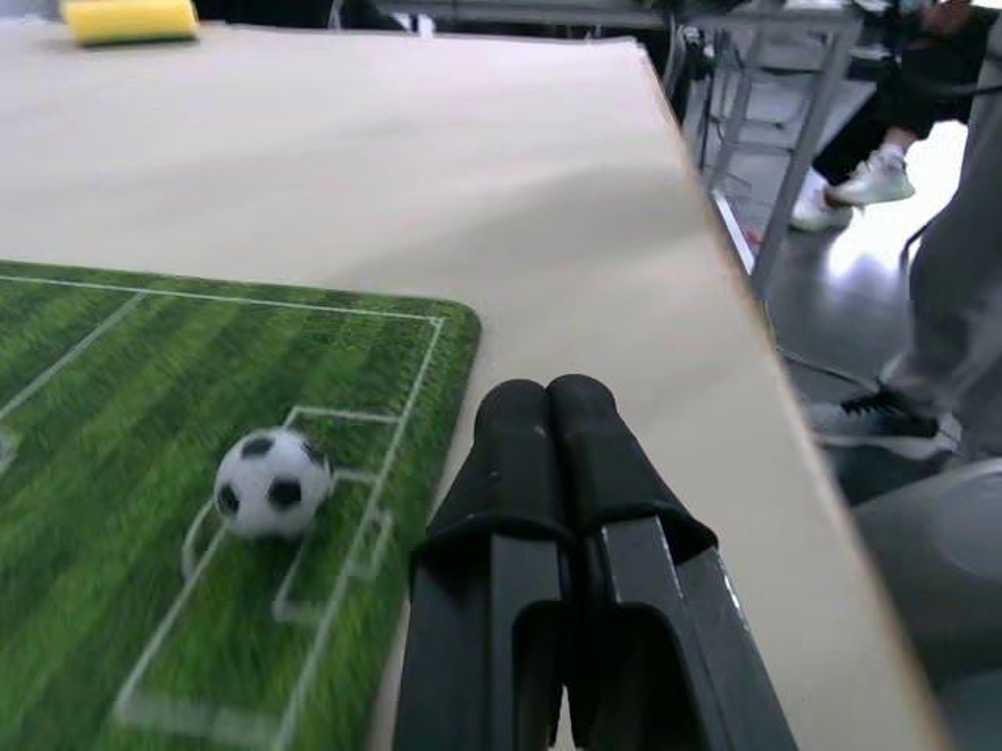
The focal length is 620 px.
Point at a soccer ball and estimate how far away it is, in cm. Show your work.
Position in the image: (273, 477)
Edge pixels: (215, 482), (331, 482)
Size in pixels = 331 - 215 = 116 px
Real size ≈ 2.4 cm
Depth = focal length · real size / size in pixels = 620 · 2.4 / 116 = 12.8 cm
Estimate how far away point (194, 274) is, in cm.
22.8
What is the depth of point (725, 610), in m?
0.06
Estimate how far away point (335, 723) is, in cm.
10.2
